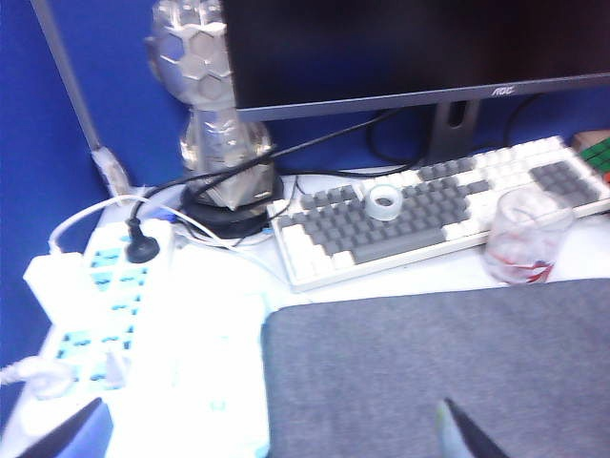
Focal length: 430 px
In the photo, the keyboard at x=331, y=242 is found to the right of the gripper.
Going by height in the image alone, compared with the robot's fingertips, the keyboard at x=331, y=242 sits higher.
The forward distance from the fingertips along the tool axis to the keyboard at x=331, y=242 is 38.3 cm.
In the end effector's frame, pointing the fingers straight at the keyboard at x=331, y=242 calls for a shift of 2.7 cm to the right and 18.6 cm down.
